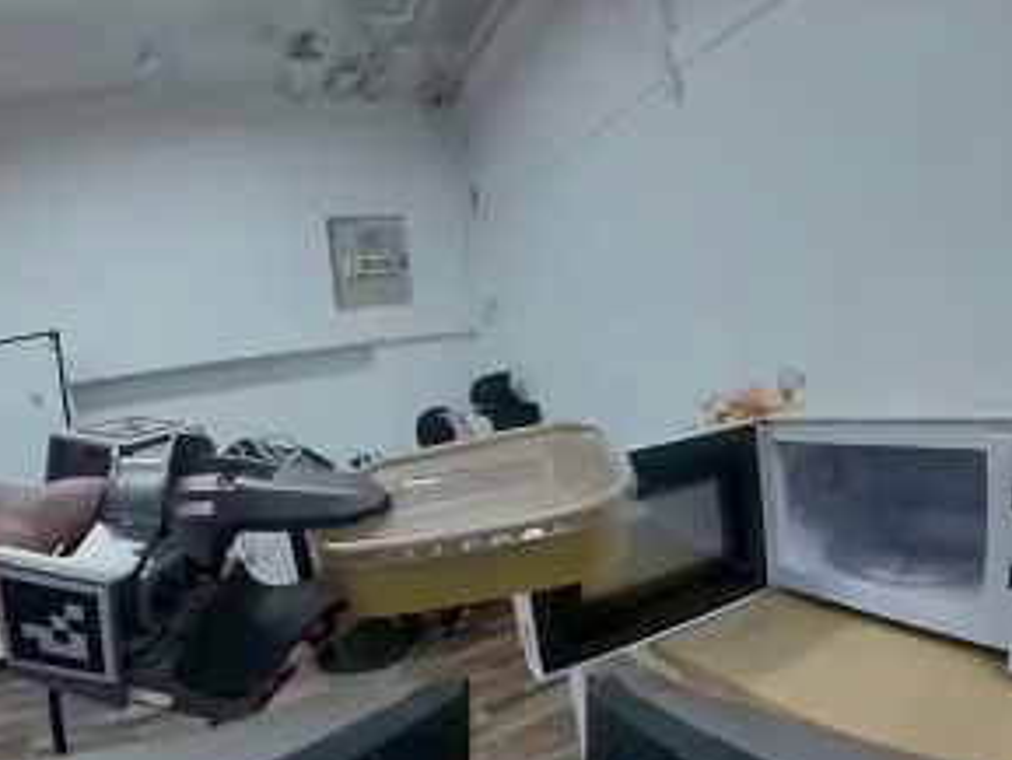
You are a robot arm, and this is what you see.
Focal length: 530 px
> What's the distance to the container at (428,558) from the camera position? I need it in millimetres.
Maybe 211 mm.
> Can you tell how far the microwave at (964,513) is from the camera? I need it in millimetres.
I'd say 533 mm.
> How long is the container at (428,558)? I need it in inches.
5.4 in.
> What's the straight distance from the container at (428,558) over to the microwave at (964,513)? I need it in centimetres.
It's about 65.8 cm.
